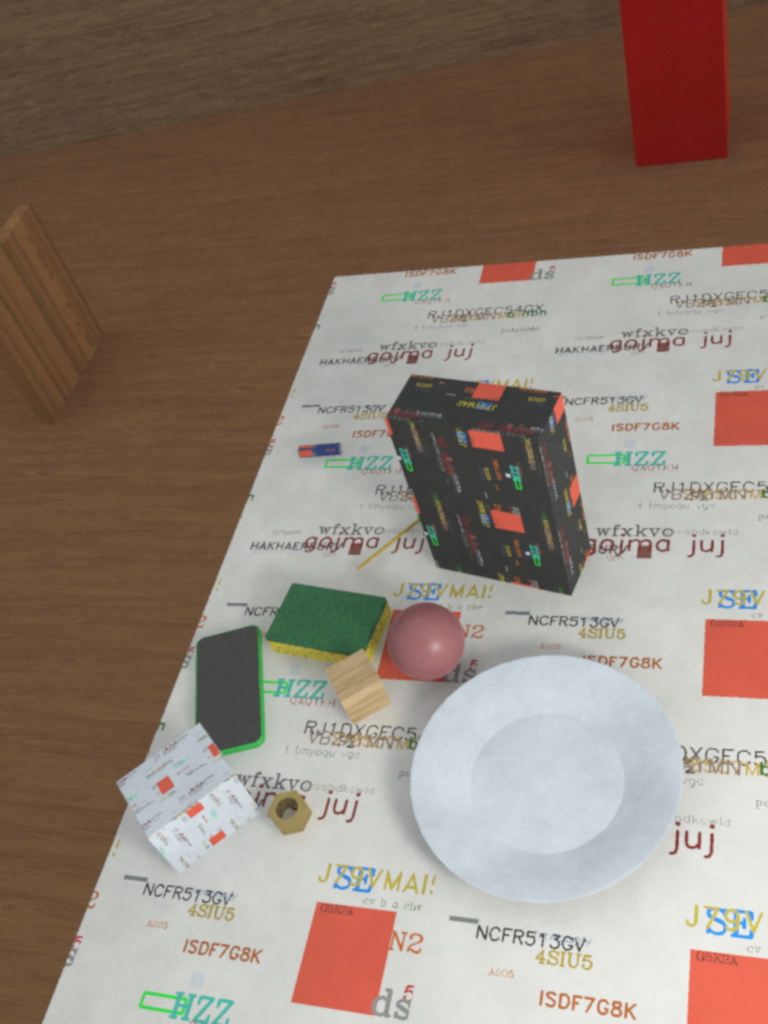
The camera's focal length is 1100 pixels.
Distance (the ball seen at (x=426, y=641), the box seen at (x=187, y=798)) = 0.246 metres
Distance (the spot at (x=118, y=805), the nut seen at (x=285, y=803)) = 0.961 metres
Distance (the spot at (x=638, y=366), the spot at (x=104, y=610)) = 1.279 metres
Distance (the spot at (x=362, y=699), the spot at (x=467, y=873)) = 0.194 metres
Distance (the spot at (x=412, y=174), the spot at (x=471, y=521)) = 2.100 metres
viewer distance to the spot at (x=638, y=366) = 1.246 metres
